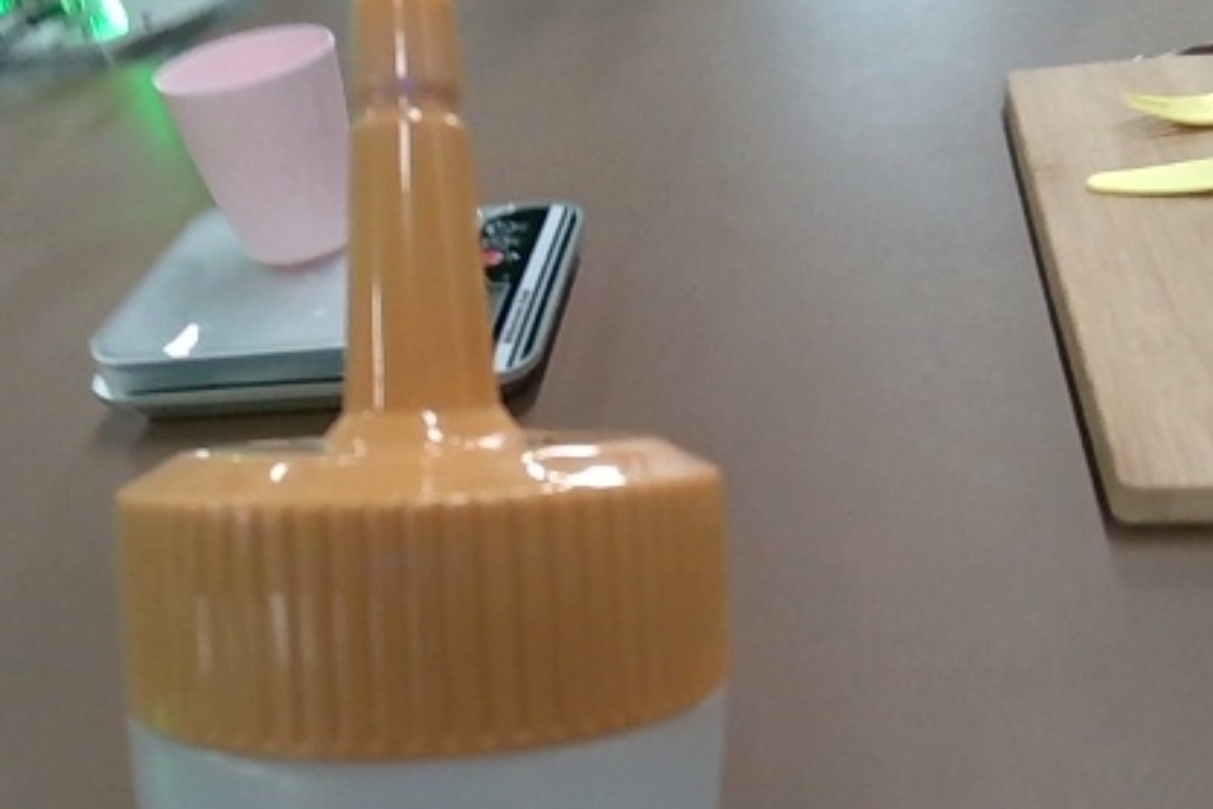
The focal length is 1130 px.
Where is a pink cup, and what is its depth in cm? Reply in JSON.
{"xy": [257, 97], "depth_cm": 44.0}
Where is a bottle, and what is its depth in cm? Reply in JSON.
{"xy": [426, 635], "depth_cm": 7.6}
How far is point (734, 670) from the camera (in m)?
0.337
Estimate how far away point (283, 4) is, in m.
0.971
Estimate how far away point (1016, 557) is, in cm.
35.0
